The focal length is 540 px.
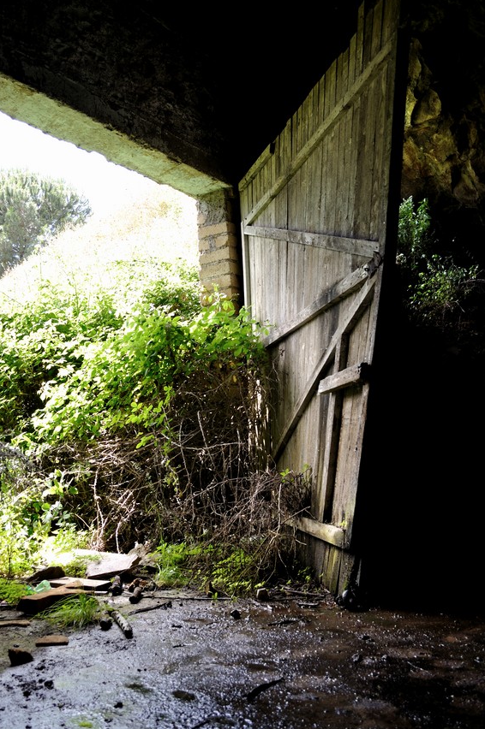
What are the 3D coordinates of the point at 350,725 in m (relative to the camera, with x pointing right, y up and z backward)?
(0.39, -1.30, -1.99)

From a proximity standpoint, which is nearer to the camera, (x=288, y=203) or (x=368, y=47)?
(x=368, y=47)

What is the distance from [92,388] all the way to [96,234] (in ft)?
31.4

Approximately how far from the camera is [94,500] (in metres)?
4.90

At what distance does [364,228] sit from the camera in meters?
3.53

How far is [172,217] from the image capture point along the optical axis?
39.5ft

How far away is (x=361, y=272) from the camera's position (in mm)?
3481

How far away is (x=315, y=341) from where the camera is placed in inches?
162

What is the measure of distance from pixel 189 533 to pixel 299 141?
3.27 metres

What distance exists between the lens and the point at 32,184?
1778 cm

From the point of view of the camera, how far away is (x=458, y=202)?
658 centimetres

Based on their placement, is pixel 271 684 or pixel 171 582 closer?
pixel 271 684

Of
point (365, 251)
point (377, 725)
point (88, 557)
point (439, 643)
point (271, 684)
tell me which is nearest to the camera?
point (377, 725)

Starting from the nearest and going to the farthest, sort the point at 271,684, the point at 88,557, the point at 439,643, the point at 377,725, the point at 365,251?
the point at 377,725 < the point at 271,684 < the point at 439,643 < the point at 365,251 < the point at 88,557

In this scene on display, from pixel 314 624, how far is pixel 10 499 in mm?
2334

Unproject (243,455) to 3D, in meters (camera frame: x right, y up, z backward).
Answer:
(0.01, -0.79, -4.72)

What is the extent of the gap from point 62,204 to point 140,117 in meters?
14.8

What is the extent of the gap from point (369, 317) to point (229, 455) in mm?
1787

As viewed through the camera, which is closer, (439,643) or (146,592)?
(439,643)

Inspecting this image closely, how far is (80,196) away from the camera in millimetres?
18705

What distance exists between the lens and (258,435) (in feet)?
15.7

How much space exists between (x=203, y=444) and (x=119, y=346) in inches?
43.9

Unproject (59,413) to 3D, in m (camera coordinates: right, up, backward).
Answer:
(-1.61, -0.43, -4.71)
